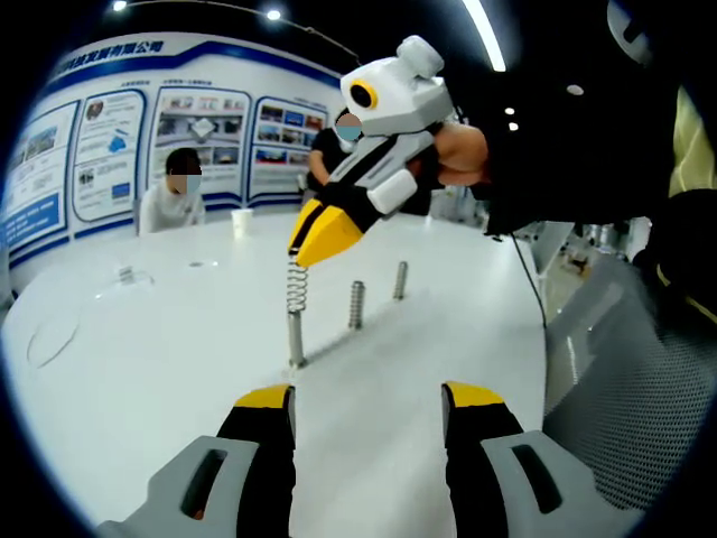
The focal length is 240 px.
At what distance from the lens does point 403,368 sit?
224mm

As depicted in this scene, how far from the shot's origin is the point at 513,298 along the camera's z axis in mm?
414

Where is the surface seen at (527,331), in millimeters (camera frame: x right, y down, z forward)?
(252, 86, 297)

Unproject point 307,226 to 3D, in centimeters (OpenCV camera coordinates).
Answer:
(-4.4, -3.8, 17.9)

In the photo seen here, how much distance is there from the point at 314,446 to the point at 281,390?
0.250 feet

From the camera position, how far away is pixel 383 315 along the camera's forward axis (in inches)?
12.52

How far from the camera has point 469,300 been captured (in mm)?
386

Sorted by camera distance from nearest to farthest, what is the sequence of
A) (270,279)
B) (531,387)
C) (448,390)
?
(448,390)
(531,387)
(270,279)

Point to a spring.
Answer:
[297, 285]

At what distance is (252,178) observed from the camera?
6.737 feet

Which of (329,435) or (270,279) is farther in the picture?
(270,279)

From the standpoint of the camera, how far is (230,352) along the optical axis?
0.687 feet

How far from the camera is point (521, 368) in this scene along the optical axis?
219mm

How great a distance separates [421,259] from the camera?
1.980ft

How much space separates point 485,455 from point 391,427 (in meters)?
0.13

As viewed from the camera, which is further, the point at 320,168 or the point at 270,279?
the point at 320,168

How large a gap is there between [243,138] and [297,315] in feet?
7.74

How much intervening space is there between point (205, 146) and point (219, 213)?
0.67m
